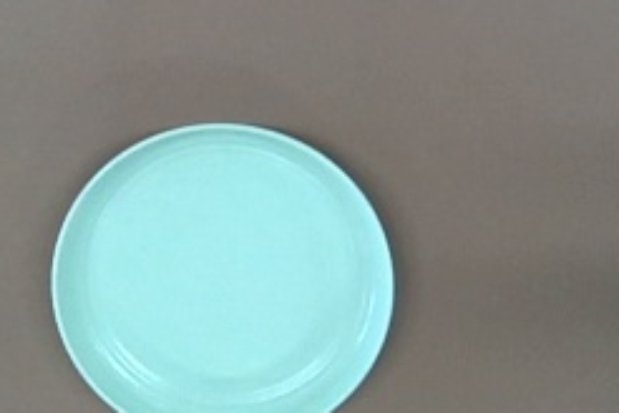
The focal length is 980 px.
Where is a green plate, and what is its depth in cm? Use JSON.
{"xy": [220, 285], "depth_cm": 58.4}
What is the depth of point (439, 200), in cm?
57.6
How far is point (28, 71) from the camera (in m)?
0.567
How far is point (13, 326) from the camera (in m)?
0.598
